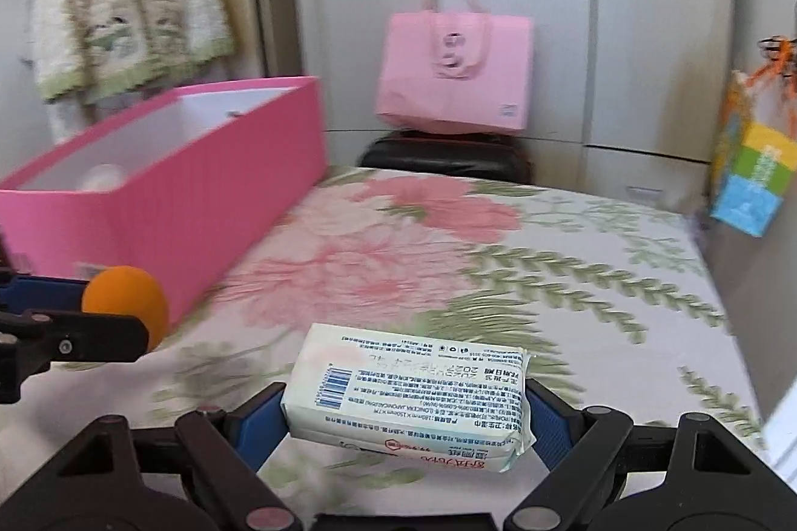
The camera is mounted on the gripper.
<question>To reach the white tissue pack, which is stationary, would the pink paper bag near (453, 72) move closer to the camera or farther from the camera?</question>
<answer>closer</answer>
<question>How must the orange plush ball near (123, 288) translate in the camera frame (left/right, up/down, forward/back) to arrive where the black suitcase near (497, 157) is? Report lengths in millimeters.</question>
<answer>312 mm to the right, 264 mm up, 707 mm forward</answer>
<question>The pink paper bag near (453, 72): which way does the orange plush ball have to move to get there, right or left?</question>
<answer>right</answer>
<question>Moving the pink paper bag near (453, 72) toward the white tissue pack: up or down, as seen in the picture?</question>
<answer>down</answer>
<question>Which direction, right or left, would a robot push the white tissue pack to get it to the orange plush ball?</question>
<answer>left</answer>
